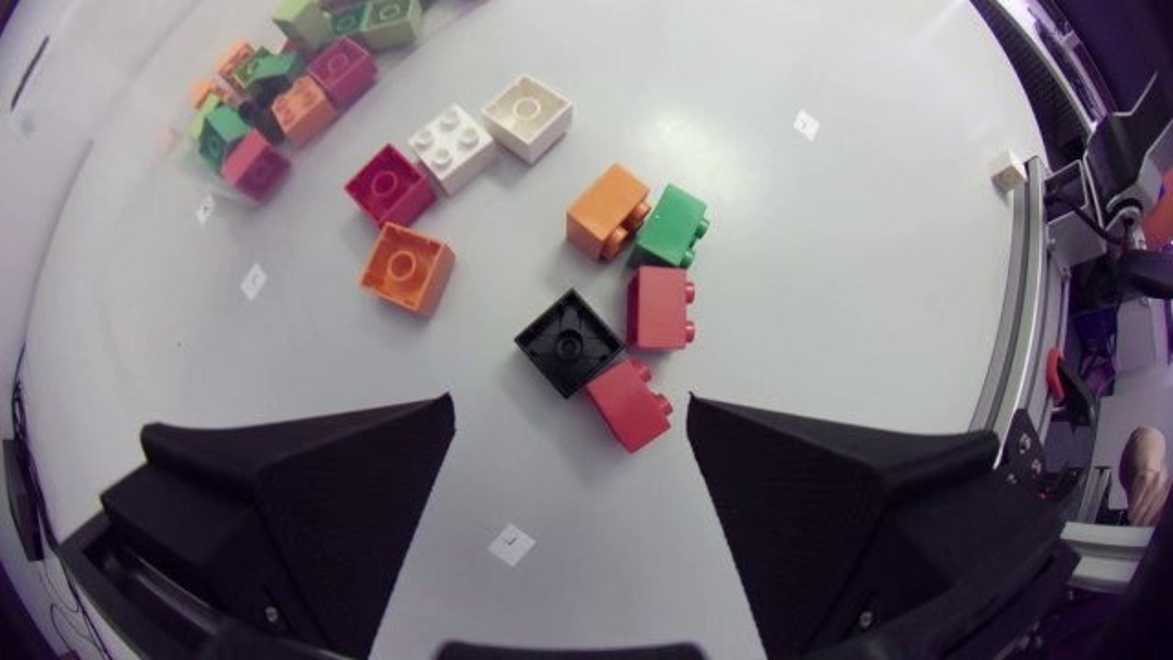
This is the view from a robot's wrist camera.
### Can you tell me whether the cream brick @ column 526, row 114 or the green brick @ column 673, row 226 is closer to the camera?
The green brick

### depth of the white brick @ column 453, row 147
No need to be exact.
18 centimeters

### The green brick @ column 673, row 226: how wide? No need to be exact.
2 centimeters

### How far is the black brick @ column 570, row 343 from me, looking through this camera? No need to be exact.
17 centimeters

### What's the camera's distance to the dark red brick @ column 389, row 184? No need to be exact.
18 centimeters

